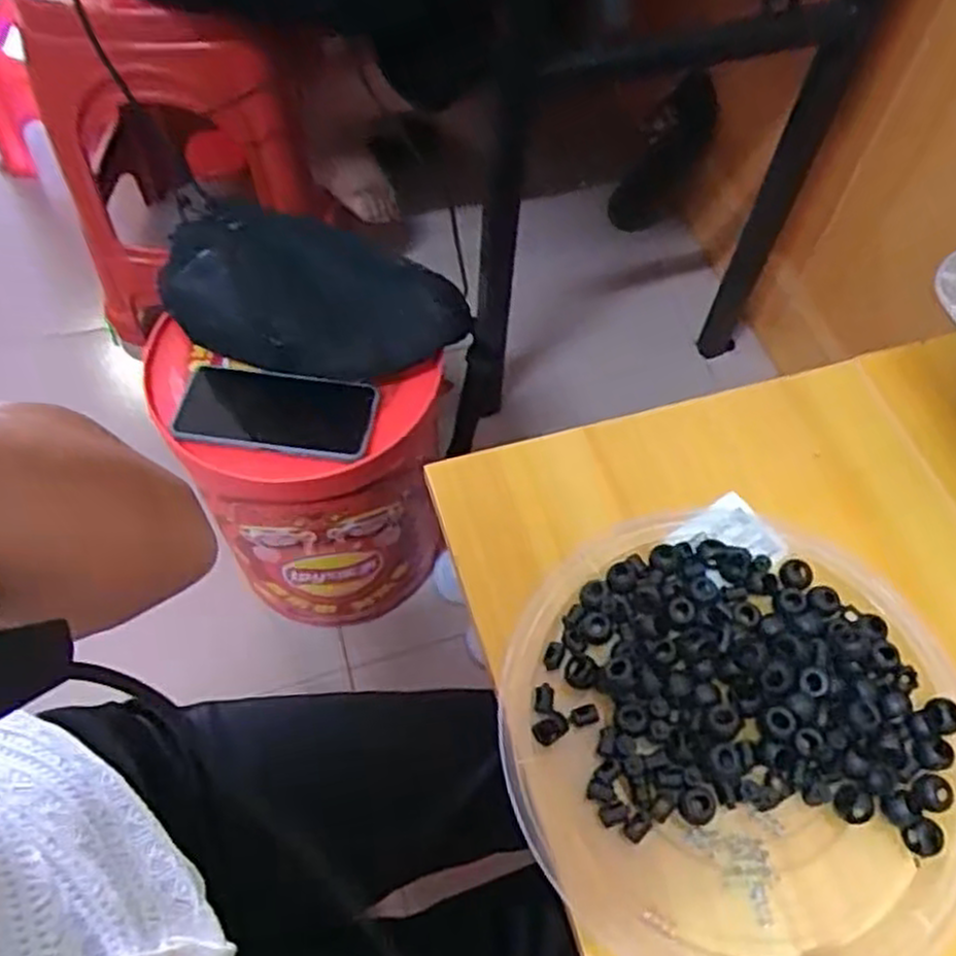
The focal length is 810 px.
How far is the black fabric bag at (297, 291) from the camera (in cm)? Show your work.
Edge pixels: (170, 237), (466, 336)
Real span parallel to the image plane ≈ 27.9 cm
Span in pixels = √((466 - 170)² + (336 - 237)²) = 312 px
Depth = focal length · real span / span in pixels = 810 · 27.9 / 312 = 72.4 cm
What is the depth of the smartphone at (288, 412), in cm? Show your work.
Edge pixels: (181, 400), (373, 425)
Real span parallel to the image plane ≈ 16.7 cm
Span in pixels = √((373 - 181)² + (425 - 400)²) = 194 px
Depth = focal length · real span / span in pixels = 810 · 16.7 / 194 = 69.7 cm
